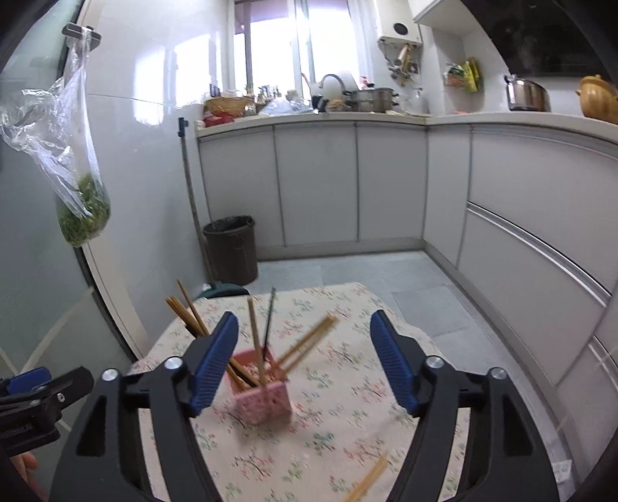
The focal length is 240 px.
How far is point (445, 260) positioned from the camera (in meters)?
1.050

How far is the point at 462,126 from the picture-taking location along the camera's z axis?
2.358 ft

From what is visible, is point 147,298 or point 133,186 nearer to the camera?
point 133,186

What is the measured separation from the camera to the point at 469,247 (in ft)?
2.741

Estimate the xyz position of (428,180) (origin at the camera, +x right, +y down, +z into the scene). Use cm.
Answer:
(67.7, -41.4, 113.0)

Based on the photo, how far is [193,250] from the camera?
101.9cm

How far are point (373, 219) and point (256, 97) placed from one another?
1223mm

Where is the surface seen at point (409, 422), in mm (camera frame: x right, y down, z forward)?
(154, 246, 263)

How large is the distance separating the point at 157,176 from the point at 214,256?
466 mm

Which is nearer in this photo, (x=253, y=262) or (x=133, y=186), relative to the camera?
(x=133, y=186)

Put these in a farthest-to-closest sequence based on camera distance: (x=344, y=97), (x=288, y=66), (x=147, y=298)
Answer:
(x=288, y=66) → (x=344, y=97) → (x=147, y=298)

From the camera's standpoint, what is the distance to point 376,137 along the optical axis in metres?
1.054

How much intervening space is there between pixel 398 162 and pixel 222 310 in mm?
1083

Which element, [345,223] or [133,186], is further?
[345,223]

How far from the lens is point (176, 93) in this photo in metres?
0.766

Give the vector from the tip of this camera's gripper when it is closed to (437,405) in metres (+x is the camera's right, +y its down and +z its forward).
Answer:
(0.039, 0.009, -0.076)

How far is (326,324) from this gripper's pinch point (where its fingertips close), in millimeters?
105

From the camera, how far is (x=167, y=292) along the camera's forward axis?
0.775 metres

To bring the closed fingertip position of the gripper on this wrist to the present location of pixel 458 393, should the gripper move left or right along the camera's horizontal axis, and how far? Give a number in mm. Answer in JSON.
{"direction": "right", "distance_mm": 49}

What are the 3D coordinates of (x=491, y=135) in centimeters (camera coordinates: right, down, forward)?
(66.5, -42.7, 56.5)

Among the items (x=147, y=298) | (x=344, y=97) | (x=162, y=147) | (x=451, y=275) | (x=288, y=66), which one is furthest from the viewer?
(x=288, y=66)

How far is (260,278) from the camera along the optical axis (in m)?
1.200

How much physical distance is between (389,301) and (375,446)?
76.2 cm

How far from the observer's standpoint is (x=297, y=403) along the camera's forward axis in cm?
32.4

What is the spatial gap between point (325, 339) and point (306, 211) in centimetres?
88.1

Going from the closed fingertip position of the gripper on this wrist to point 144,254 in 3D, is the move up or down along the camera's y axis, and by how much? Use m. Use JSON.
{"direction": "up", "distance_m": 0.040}

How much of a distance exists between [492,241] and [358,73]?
160.3 cm
